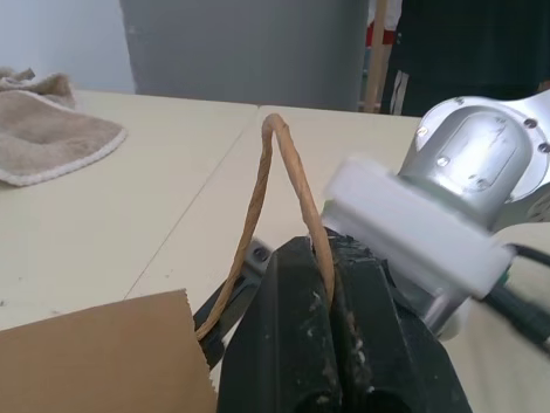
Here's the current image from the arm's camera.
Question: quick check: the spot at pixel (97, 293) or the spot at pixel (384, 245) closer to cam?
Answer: The spot at pixel (384, 245).

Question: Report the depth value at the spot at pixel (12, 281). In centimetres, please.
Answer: Approximately 36.6 cm.

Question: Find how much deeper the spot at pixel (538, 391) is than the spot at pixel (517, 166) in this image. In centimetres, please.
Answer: Approximately 10.0 cm.

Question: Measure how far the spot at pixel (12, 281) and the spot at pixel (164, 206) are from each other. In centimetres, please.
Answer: Approximately 15.0 cm.

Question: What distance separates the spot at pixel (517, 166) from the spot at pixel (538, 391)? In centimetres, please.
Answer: Approximately 17.9 cm.

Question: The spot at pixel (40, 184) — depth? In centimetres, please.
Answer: Approximately 49.7 cm.

